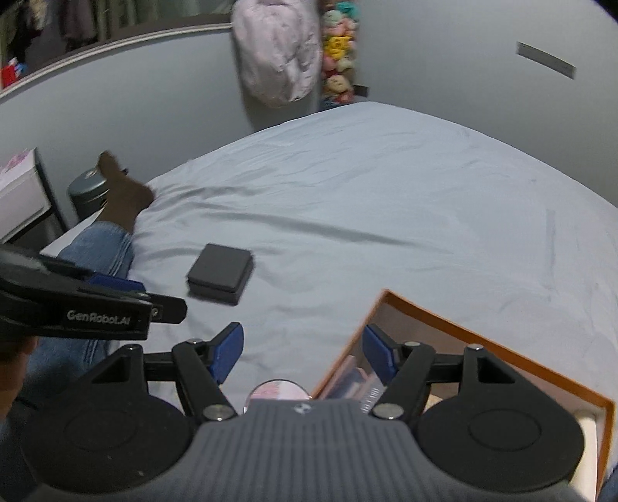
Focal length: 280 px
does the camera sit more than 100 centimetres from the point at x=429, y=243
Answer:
Nope.
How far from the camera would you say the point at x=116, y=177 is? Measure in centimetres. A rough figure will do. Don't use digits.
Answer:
Forty-seven centimetres.
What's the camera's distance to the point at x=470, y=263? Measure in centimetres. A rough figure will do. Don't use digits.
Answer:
Thirty-nine centimetres.
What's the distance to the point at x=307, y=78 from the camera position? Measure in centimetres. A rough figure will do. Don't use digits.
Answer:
One hundred forty-six centimetres.
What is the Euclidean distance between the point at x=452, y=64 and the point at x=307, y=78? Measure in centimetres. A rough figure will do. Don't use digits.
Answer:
Eighty-seven centimetres.
